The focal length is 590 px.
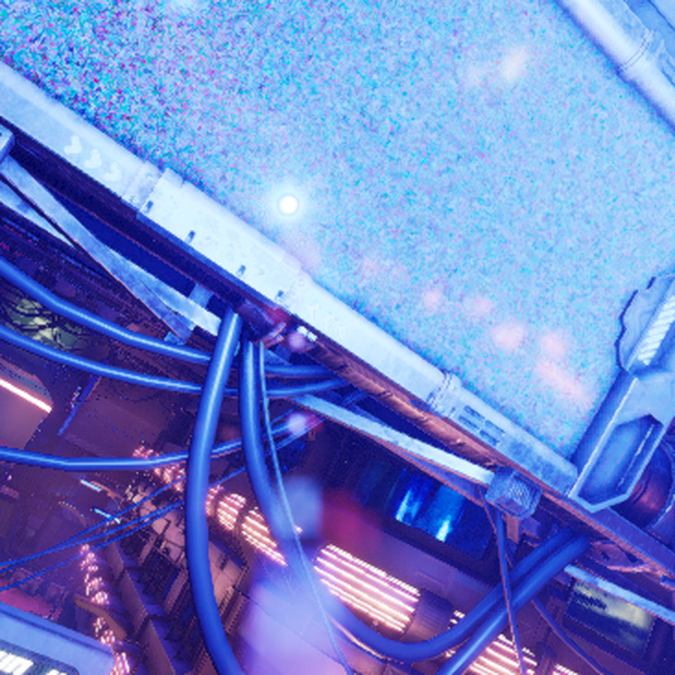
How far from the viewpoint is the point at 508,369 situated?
4408 millimetres

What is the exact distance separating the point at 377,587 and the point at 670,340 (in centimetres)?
678

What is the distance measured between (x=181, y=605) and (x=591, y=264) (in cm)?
1516

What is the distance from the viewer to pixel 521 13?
4.25 metres

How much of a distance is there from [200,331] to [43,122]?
3298 millimetres

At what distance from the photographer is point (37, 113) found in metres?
3.03

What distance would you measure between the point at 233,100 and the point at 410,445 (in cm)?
348

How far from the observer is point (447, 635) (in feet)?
20.6

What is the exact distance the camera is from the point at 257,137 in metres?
3.62

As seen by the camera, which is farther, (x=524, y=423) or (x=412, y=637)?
(x=412, y=637)

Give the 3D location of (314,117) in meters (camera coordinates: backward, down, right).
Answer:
(-3.74, -1.35, -0.16)

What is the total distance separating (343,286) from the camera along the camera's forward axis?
153 inches

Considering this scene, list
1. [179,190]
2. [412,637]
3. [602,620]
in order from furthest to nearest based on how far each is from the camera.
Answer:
[602,620] > [412,637] > [179,190]

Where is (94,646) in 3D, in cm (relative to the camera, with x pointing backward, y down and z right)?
(-613, 343, -269)

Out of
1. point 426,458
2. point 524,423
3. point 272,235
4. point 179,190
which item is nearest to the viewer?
point 179,190

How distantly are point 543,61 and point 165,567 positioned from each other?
19.0 m

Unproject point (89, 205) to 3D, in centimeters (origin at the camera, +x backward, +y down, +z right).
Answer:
(-464, -103, -198)

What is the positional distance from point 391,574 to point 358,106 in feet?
28.5

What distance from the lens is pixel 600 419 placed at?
4680 millimetres

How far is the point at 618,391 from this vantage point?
470 centimetres

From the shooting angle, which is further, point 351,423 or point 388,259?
point 351,423

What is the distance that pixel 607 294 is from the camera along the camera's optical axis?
471 cm

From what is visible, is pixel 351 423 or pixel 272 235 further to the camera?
pixel 351 423
